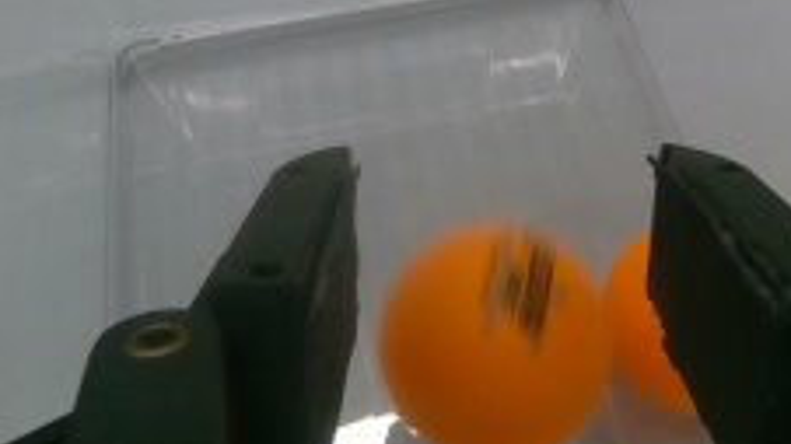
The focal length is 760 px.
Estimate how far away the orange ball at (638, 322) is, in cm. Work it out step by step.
Real size ≈ 3.1 cm
Endpoints: (620, 252), (661, 404)
Size in the image = √((661 − 620)² + (404 − 252)²) = 157 px
Distance from the camera = focal length × real size ÷ size in the image = 760 × 3.1 ÷ 157 = 15.0 cm
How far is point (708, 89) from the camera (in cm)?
21.8
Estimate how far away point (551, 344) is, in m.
0.14
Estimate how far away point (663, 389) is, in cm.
15.1
